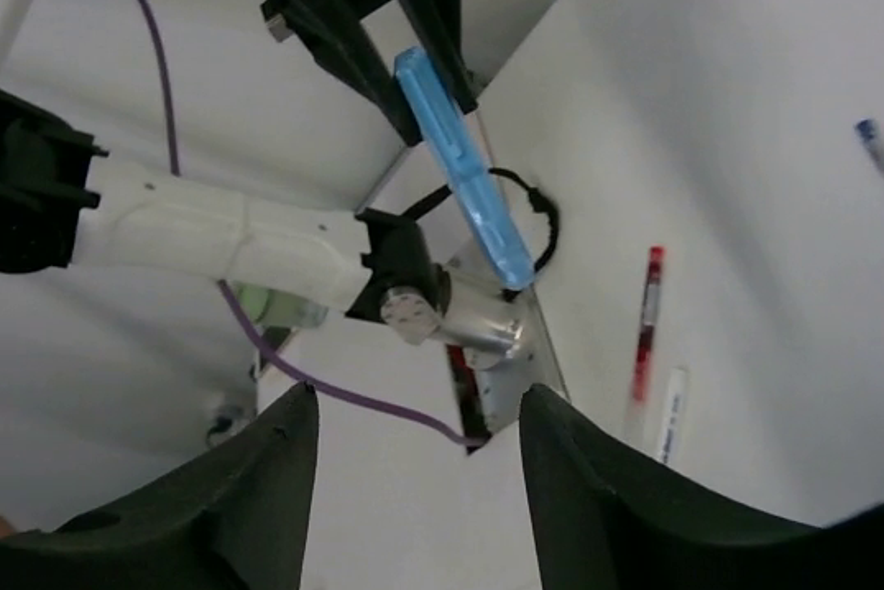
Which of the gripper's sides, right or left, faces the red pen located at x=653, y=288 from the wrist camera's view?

Right.

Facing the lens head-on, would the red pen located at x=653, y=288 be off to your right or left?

Left.

